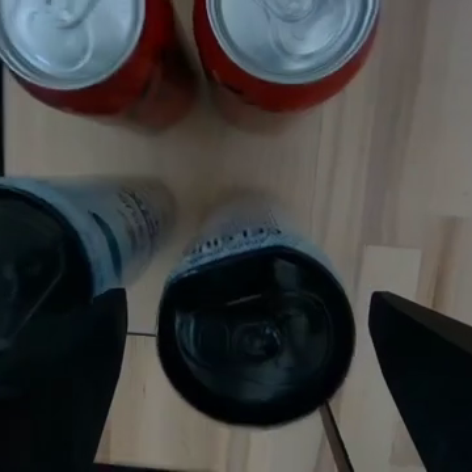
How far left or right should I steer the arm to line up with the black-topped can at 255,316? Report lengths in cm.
Left by 0.1 centimeters
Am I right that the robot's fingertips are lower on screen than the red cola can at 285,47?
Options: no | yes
yes
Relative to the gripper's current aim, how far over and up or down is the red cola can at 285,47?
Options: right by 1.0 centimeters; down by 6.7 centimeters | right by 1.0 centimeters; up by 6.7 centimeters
right by 1.0 centimeters; up by 6.7 centimeters
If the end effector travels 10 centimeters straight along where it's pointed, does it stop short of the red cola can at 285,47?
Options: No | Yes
No
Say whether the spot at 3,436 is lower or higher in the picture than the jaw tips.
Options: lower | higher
lower
